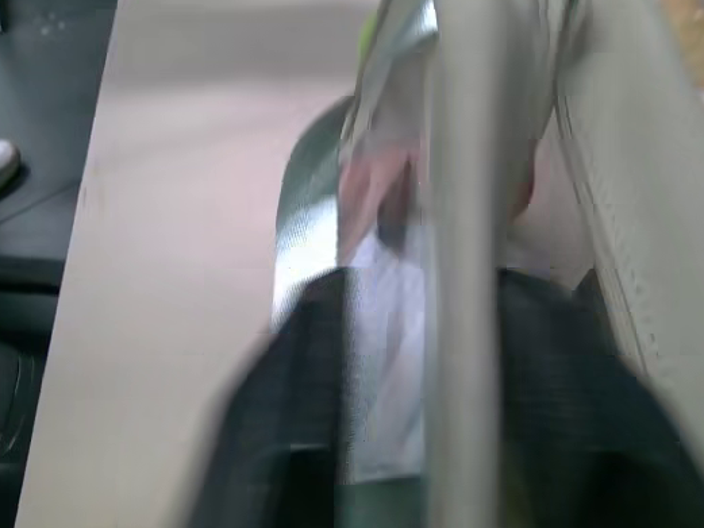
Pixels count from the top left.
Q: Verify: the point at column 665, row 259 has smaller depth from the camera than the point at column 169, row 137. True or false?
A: true
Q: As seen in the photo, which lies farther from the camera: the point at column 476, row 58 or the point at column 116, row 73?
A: point at column 116, row 73
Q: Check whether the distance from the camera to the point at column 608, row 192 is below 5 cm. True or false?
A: false
